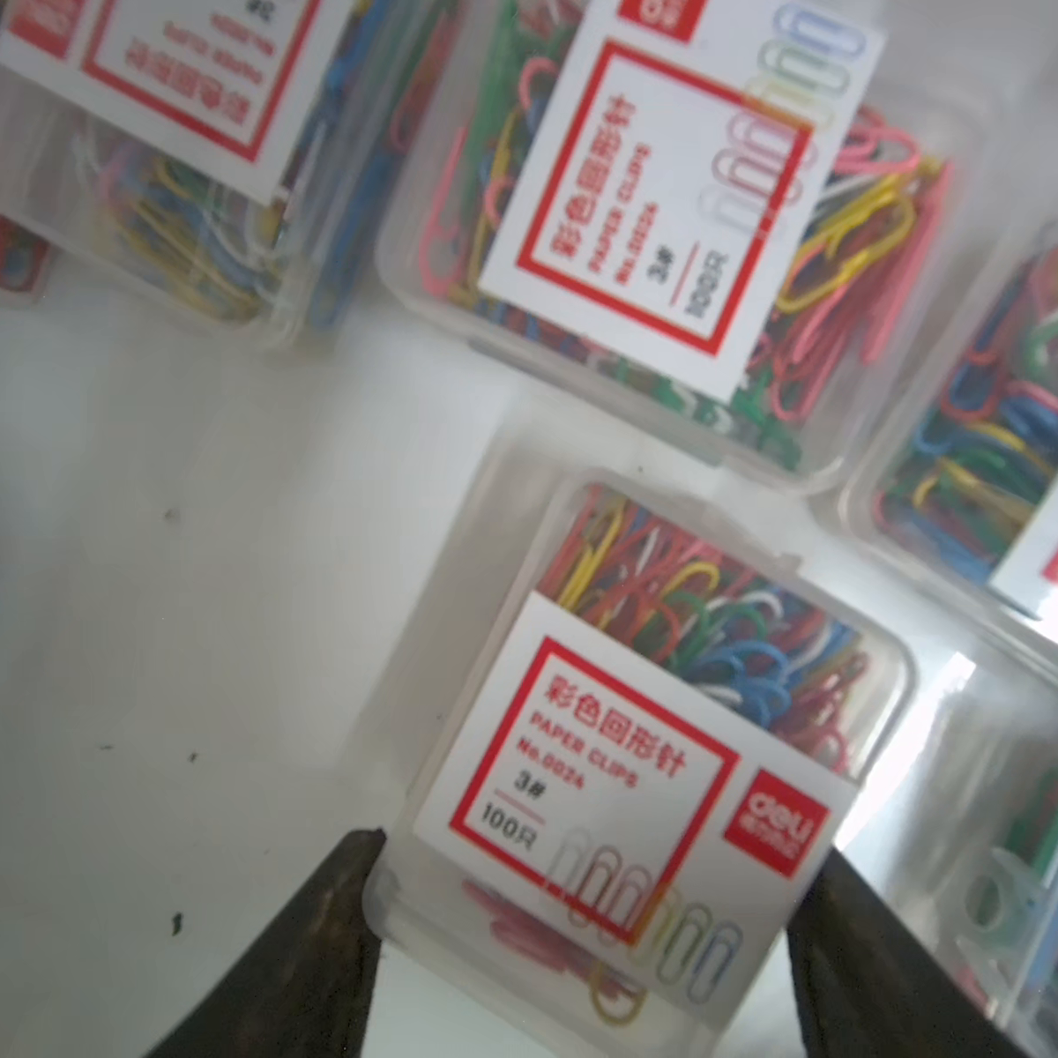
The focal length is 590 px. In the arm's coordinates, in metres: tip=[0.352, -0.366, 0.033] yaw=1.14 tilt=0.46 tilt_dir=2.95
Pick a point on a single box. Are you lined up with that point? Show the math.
Single box: pixel (657, 732)
Spot straight below the gripper: (581, 863)
Error right in the image: about 0.012 m
Error up in the image: about 0.025 m
Image right, in the arm's axes = (cos(yaw), sin(yaw)) = (cos(1.14), sin(1.14)) = (0.418, 0.909)
Image up, in the arm's axes = (-sin(yaw), cos(yaw)) = (-0.909, 0.418)
Move = error right * image right + error up * image up = 0.012 * (0.418, 0.909) + 0.025 * (-0.909, 0.418) = (-0.018, 0.021) m
Target = tip + move = (0.352, -0.366) + (-0.018, 0.021) = (0.334, -0.345) m
Length of the move = sqrt((-0.018)^2 + 0.021^2) = 0.028 m
Lined up (within 0.02 m)? 0.028 >= 0.02, so no
